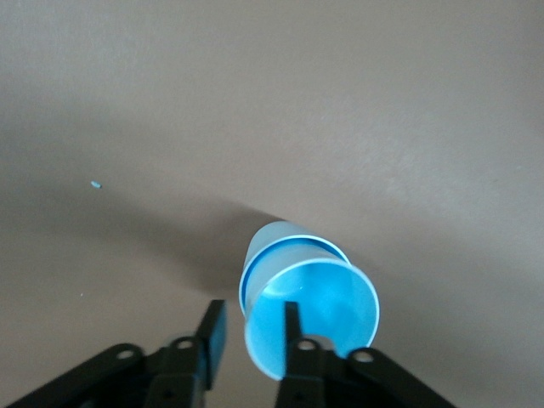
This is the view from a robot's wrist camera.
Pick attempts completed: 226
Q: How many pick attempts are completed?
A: 226 attempts
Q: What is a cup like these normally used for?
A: Holding drinks
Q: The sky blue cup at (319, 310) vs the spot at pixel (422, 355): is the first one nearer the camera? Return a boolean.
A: true
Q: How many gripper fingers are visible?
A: Two gripper fingers are visible.
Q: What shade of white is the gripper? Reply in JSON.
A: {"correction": "The gripper is black, not white."}
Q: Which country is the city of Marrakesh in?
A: Marrakesh is in Morocco.
